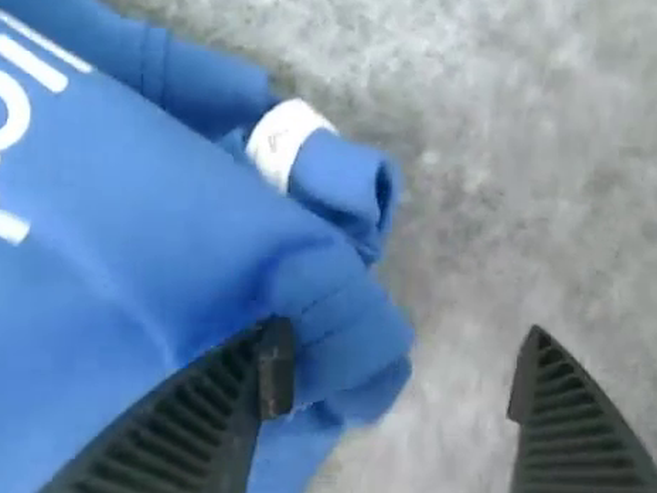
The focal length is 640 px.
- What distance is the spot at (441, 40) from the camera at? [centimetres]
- 14.4 cm from the camera.
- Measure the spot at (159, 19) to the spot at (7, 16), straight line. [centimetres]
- It's about 3.1 cm.
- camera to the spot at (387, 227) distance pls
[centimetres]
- Roughly 14.2 cm from the viewpoint.
